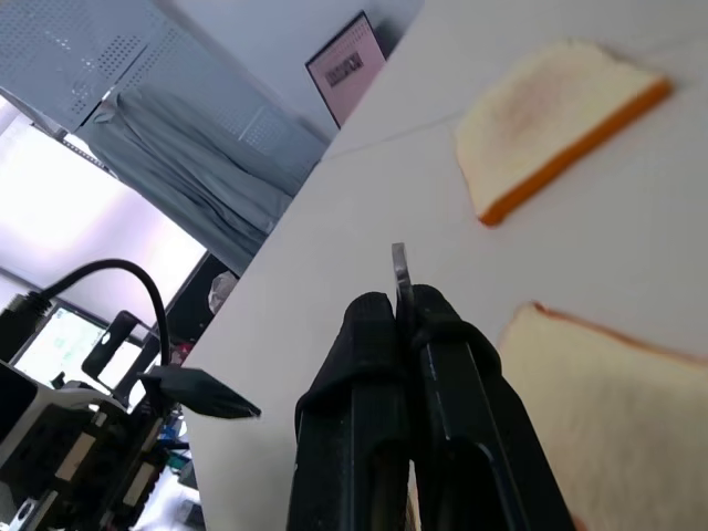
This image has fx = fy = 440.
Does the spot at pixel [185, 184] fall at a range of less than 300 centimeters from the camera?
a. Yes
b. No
a. Yes
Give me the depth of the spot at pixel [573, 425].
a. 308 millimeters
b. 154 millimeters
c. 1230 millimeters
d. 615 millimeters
b. 154 millimeters
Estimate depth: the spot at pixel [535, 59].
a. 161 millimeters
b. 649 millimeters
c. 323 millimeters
c. 323 millimeters
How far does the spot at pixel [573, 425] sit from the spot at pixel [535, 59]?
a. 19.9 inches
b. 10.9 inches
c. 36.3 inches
b. 10.9 inches
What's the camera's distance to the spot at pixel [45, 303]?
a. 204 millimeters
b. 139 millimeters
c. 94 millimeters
a. 204 millimeters
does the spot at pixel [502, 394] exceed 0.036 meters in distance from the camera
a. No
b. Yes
b. Yes
